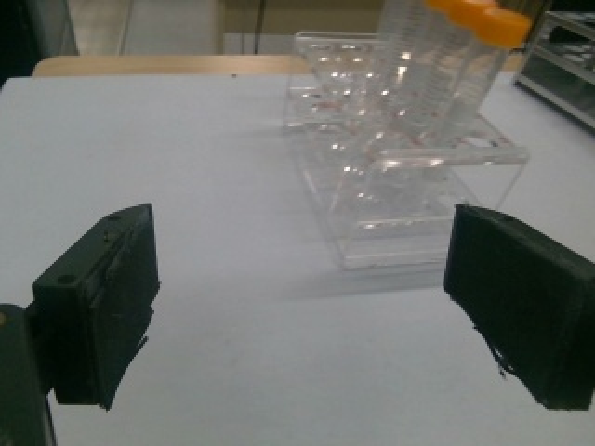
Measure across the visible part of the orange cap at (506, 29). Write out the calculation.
Actual size ≈ 2.0 cm
Edges: (481, 21), (525, 36)
Size in pixels = √((525 − 481)² + (36 − 21)²) = 46 px
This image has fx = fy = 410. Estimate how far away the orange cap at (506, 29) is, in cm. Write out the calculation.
Distance from the camera = focal length × actual size ÷ size in pixels = 410 × 2.0 ÷ 46 = 17.8 cm
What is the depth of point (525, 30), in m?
0.178
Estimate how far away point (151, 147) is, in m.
0.294
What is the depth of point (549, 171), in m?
0.314
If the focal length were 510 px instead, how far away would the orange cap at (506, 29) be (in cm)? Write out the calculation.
Distance from the camera = focal length × actual size ÷ size in pixels = 510 × 2.0 ÷ 46 = 22.2 cm
